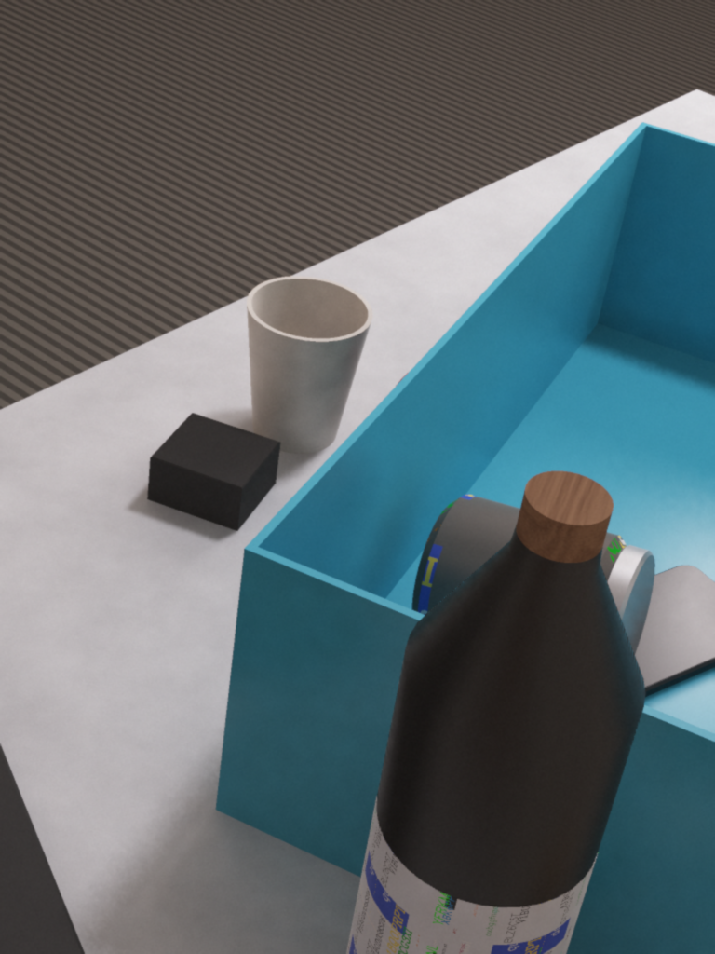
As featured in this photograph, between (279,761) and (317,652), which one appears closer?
(317,652)

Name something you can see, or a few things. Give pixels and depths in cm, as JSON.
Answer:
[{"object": "cup", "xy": [302, 367], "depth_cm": 103.1}]

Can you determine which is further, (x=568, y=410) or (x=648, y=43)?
(x=648, y=43)

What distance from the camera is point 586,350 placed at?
48.62 inches

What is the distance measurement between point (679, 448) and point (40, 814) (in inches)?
21.43

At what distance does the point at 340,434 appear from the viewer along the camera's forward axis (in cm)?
110.7

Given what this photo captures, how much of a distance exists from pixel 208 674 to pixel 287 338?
233 mm

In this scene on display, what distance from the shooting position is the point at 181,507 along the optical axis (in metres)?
1.012

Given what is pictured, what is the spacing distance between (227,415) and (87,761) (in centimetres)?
33.6

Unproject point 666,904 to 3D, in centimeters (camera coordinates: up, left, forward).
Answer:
(-18.9, -13.6, 71.6)

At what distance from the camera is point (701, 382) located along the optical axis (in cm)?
121.9

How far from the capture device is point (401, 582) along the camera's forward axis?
0.981 metres

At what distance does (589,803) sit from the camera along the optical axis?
575 mm

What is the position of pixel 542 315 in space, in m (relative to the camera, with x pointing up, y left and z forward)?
(0.108, -0.124, 1.083)

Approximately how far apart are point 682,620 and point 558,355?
0.273m

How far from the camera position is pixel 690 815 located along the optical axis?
0.685 metres

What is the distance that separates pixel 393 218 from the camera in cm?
291.3

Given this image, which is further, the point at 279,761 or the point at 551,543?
the point at 279,761
